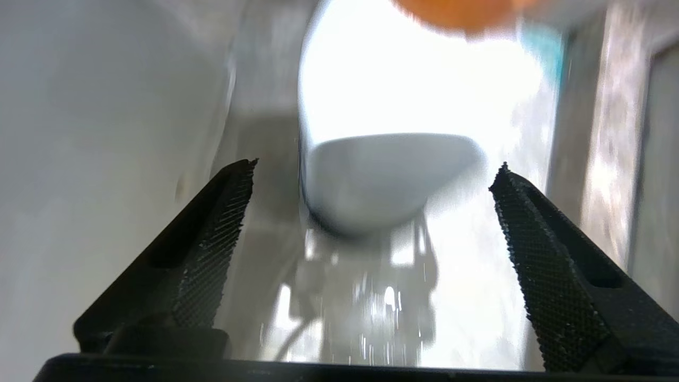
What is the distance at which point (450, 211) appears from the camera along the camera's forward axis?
1.162ft

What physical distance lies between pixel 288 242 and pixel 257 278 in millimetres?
43

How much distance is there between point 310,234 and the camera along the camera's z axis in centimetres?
33.1

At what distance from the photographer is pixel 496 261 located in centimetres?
34.0

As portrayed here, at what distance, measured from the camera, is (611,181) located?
12.00 inches

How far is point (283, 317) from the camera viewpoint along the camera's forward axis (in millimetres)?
311

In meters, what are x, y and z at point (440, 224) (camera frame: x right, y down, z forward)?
(0.101, 0.033, 0.345)

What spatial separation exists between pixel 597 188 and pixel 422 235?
0.16 metres

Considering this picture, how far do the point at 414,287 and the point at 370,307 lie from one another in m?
0.05

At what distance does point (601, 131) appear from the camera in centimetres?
31.5

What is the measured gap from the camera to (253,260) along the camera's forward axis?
1.041 ft

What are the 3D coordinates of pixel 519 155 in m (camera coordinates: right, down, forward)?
(0.190, -0.038, 0.361)

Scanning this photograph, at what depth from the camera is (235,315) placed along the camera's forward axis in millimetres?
307

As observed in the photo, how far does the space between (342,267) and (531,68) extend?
0.992ft

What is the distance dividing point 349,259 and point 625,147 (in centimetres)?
27.7

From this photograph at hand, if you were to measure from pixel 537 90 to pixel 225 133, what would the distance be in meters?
0.34

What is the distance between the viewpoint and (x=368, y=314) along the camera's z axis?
320 millimetres

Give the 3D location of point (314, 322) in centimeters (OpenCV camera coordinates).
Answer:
(-2.4, 12.0, 31.3)
